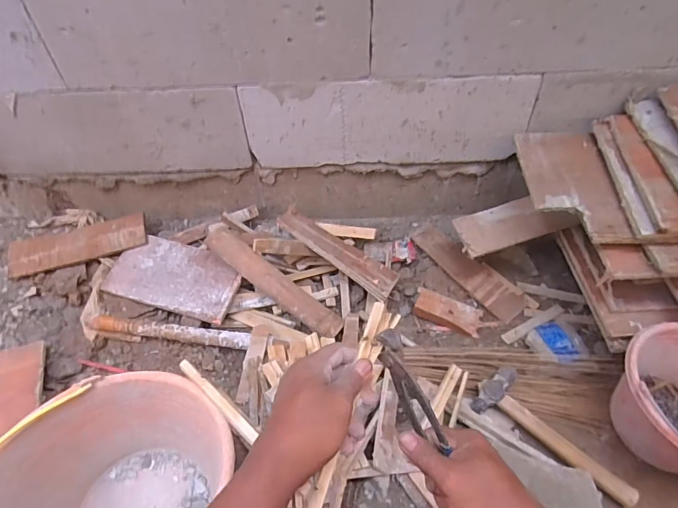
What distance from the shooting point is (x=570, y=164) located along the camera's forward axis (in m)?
0.90

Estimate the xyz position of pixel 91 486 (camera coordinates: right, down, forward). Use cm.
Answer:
(-41.7, 39.0, 74.2)

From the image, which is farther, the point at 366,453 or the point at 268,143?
the point at 268,143

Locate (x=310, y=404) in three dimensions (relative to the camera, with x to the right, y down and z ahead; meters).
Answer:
(-0.022, 0.118, 0.344)

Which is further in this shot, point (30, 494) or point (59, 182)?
point (59, 182)

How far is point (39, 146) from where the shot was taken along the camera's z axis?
103.6cm

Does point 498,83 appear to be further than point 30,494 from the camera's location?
Yes

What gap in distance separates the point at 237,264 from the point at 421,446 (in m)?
0.67

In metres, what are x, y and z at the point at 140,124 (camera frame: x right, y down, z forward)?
(-0.446, -0.292, 0.990)

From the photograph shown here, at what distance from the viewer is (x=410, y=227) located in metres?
1.18

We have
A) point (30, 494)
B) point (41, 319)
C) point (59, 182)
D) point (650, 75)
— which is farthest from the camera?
point (59, 182)

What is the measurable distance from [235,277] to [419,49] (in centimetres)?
61.9

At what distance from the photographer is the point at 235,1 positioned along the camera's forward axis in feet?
2.61

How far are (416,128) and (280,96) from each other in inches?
12.10

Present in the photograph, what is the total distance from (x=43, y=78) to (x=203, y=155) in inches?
13.49

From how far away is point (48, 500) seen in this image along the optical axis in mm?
650

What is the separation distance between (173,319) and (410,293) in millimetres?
563

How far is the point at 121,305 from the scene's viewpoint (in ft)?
3.38

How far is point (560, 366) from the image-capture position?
90.9cm

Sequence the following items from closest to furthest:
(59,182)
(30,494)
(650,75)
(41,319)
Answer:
(30,494) < (650,75) < (41,319) < (59,182)

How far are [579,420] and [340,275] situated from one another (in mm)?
573

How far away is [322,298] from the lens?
1039 millimetres

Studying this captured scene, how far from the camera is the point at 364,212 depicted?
119.3 centimetres
